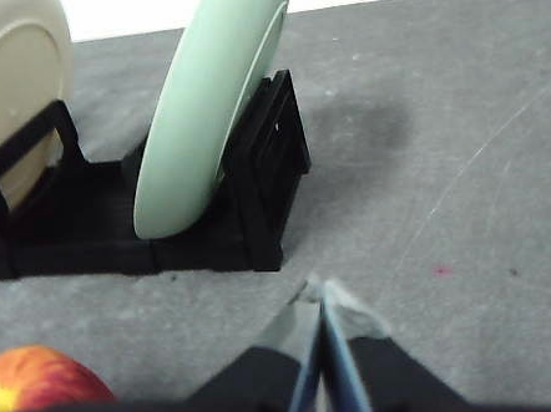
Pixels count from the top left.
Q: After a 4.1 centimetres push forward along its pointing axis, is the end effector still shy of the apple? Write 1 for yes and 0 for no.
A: 1
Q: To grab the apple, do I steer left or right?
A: Left, that's it.
